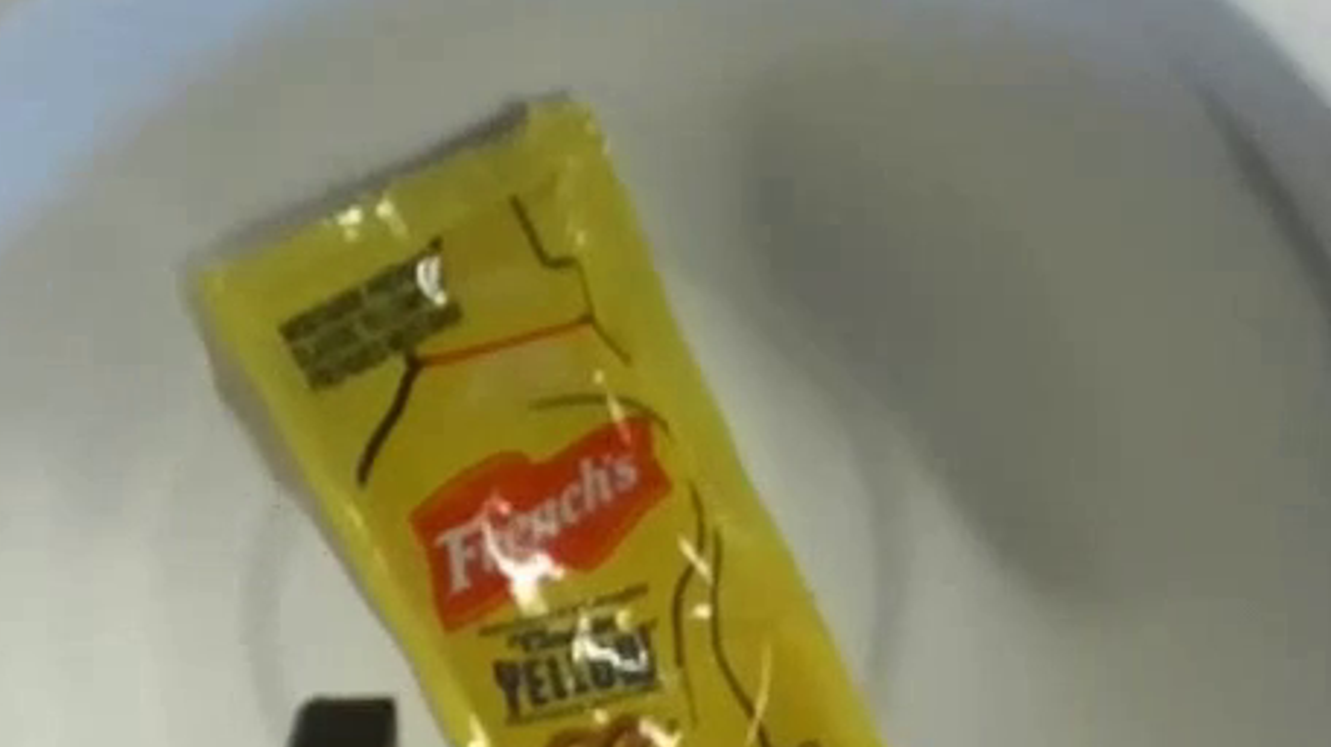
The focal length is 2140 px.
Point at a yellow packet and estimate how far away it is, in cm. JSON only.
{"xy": [450, 345], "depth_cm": 19.4}
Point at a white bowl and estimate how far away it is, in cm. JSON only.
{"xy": [1087, 229], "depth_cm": 19.5}
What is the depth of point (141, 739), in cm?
19.9
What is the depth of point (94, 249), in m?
0.188
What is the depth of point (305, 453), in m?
0.194
